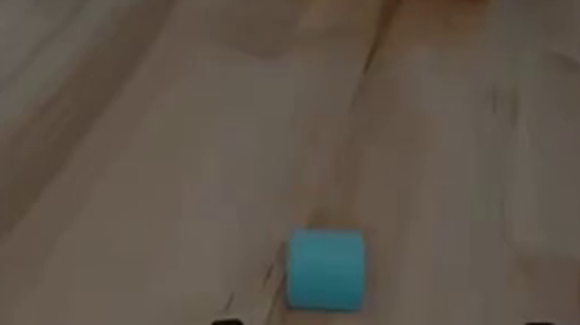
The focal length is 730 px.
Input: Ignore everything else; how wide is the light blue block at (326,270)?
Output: 3.0 centimetres
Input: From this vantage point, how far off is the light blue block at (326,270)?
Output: 28.1 centimetres
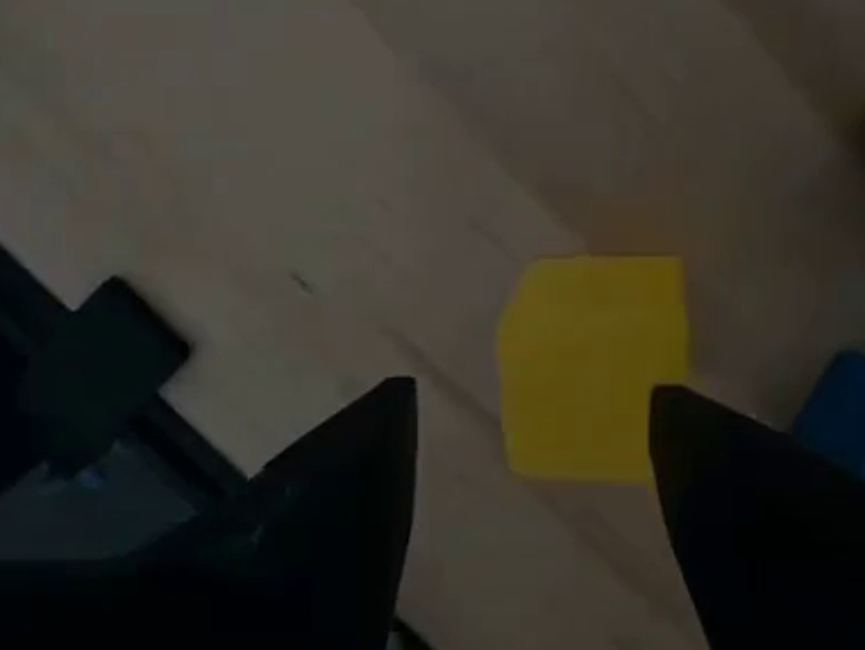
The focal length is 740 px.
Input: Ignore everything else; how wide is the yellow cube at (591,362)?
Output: 3.1 centimetres
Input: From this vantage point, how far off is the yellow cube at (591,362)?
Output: 12.2 centimetres
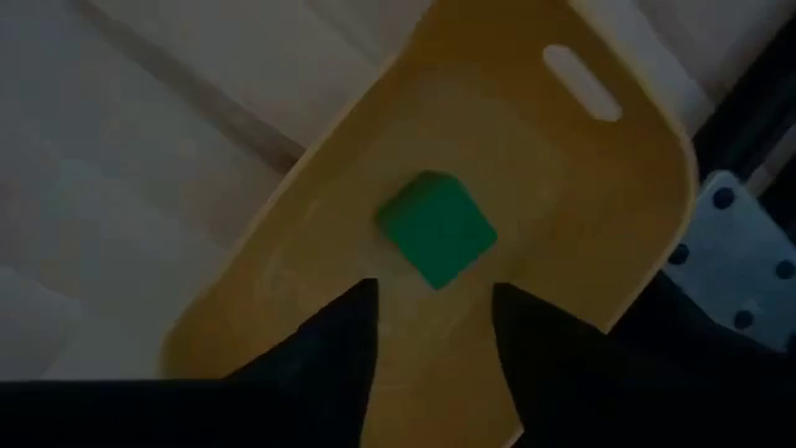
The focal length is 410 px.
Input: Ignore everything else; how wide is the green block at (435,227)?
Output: 3.1 centimetres
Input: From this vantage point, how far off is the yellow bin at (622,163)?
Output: 14.5 centimetres
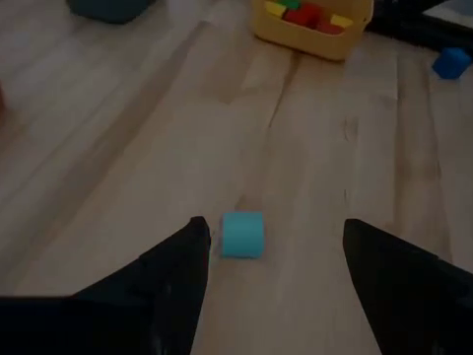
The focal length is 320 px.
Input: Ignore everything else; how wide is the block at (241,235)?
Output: 3.0 centimetres
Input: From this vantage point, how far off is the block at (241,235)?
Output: 22.9 centimetres
